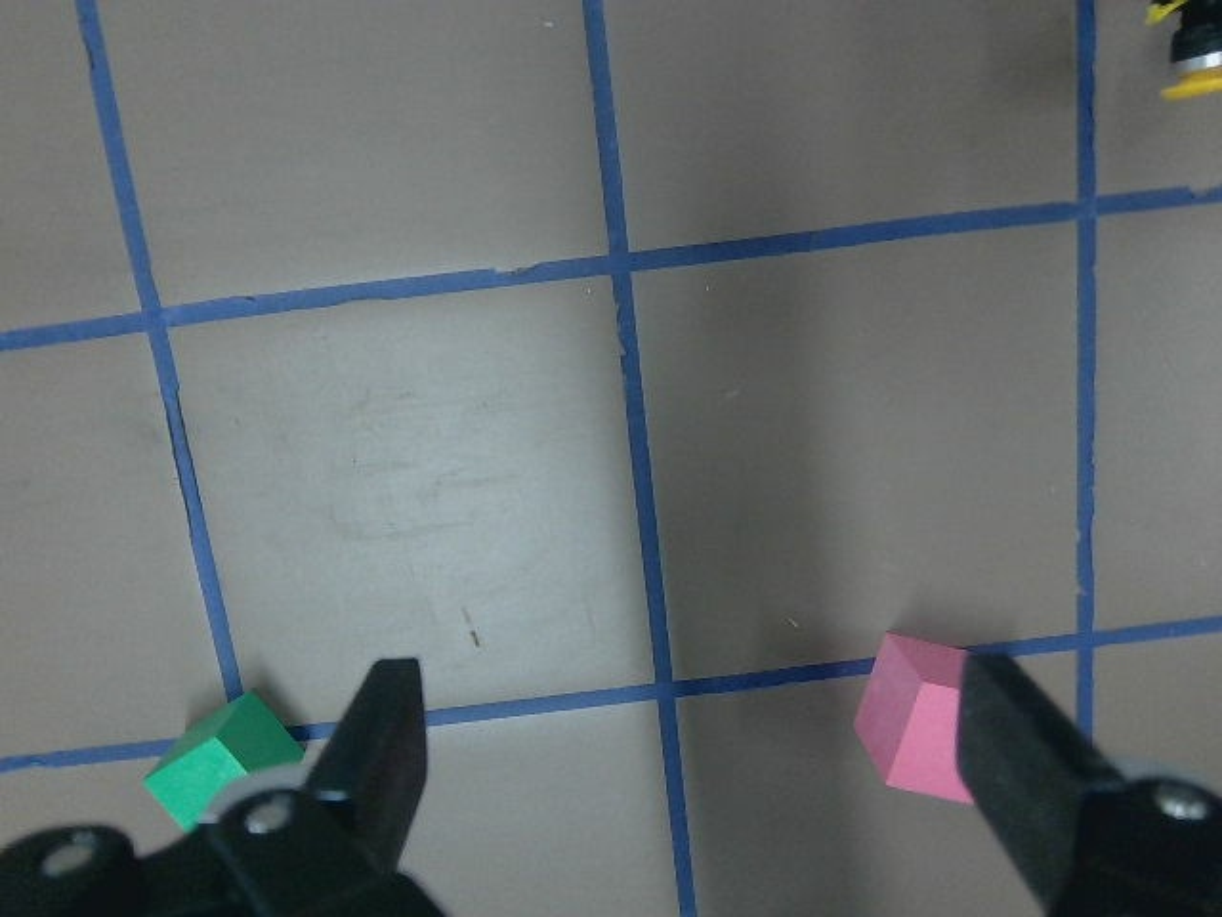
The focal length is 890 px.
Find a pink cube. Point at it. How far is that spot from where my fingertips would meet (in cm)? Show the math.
Where the fingertips would meet: at (690, 672), depth: about 15.9 cm
Pink cube: at (905, 725), depth: about 44.7 cm
Forward = object depth - fingertip depth = 44.7 - 15.9 = 28.8 cm
Right of the fingertips: about 12.8 cm
Down from the fingertips: about 9.6 cm
Straight-line distance = sqrt(forward^2 + right^2 + down^2) = sqrt(28.8^2 + 12.8^2 + 9.6^2) = 32.9 cm
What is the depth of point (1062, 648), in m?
0.51
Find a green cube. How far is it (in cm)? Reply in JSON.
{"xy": [239, 740], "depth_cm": 46.4}
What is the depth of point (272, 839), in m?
0.09
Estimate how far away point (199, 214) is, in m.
0.44
